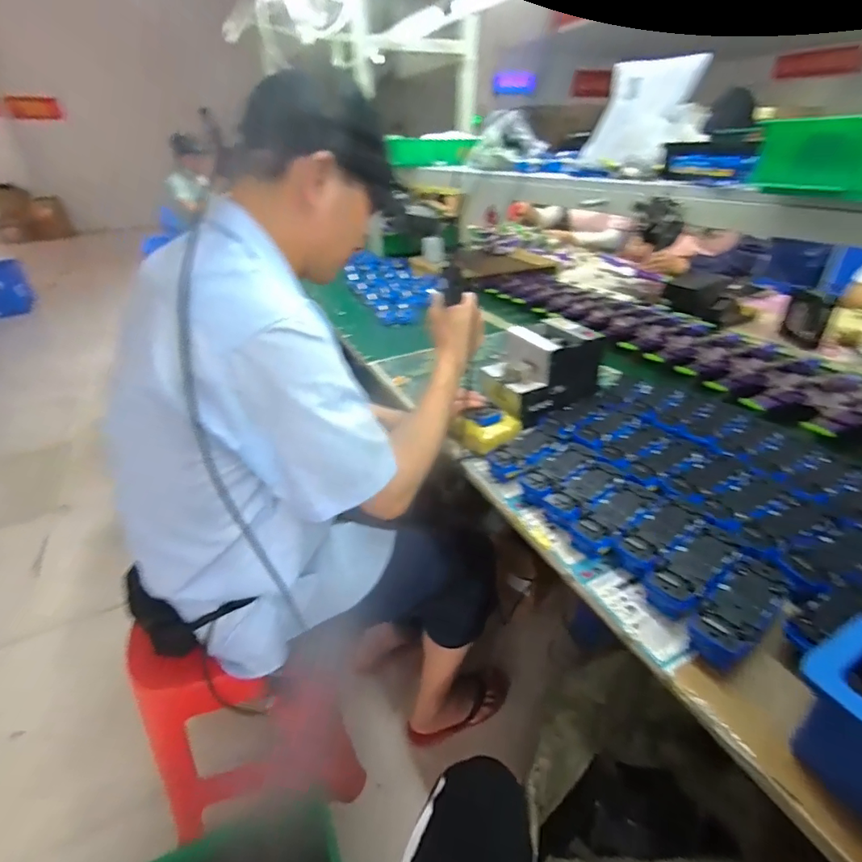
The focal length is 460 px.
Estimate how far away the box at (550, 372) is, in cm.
85.0
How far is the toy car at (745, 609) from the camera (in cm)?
48.0
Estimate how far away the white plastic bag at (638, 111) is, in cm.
87.2
